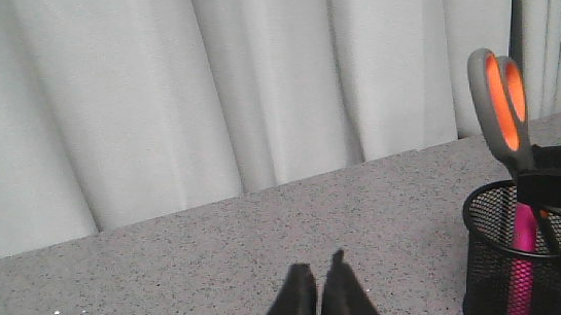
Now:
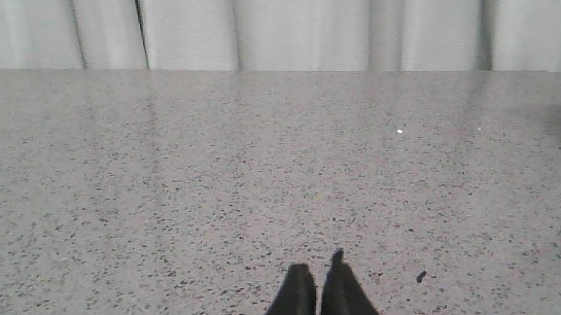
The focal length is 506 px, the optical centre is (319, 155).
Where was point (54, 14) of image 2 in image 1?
out of view
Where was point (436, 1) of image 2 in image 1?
[297, 110]
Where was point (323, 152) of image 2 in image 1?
out of view
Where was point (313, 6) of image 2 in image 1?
[166, 145]
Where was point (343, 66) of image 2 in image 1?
[213, 192]
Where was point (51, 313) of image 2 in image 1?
out of view
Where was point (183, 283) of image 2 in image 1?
out of view
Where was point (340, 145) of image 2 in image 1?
out of view
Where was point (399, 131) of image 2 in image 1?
hidden
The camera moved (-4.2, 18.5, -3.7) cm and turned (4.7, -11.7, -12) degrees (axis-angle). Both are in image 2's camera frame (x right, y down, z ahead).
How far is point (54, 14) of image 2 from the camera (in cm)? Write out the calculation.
Match in image 1: out of view, so can't triangulate
Estimated depth ~ 57.9 cm
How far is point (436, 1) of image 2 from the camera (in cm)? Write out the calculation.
Match in image 1: (297, 110)
Lens distortion: small
Without the rotation = (297, 110) rotated by (-4.7, 11.7, 12) degrees = (406, 158)
Shift in y = 158 - 1 = 157 px
Pixels from centre = 158 - 155 = 3 px
Depth = (focal length * move down - pixels from centre * move ahead) / shift = (506 * 18.5 - 3 * (-3.7)) / 157 = (9361 - (-11.1)) / 157 = 9372.1 / 157 = 59.7 cm
